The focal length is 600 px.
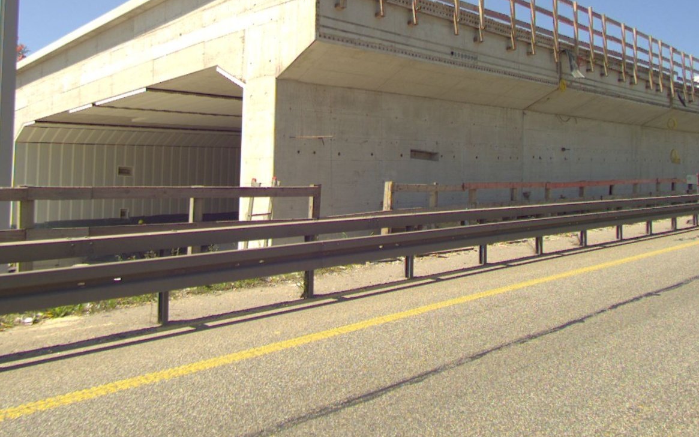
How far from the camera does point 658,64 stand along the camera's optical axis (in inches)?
952

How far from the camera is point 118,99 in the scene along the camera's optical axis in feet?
55.2

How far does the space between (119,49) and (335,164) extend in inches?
319

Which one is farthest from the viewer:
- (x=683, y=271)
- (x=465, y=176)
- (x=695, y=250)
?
(x=465, y=176)

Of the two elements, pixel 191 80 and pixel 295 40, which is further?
pixel 191 80

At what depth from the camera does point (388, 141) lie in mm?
14452

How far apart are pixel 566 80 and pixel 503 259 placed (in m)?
9.90

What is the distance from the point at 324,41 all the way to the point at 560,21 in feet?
31.9

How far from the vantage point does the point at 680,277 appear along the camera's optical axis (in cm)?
922

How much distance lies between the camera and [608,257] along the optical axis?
11.2m

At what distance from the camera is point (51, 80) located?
20.2m

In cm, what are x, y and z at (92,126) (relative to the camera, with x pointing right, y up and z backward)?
(-1078, 367, -2368)

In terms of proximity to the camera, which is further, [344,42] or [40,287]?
[40,287]

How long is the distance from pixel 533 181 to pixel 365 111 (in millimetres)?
8151

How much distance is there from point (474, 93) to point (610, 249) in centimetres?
596

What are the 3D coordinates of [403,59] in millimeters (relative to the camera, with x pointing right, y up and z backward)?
(1160, 3346, -13111)

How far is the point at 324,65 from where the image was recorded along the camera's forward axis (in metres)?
12.0

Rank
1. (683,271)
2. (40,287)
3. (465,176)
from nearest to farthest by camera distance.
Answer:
(683,271) → (465,176) → (40,287)

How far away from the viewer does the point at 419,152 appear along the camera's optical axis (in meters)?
15.7

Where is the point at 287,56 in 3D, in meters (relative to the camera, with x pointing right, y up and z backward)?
(-1.23, 3.07, -11.54)

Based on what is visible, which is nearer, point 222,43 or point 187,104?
point 222,43

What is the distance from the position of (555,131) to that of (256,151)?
12375mm

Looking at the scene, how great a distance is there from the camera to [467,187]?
14.1 metres
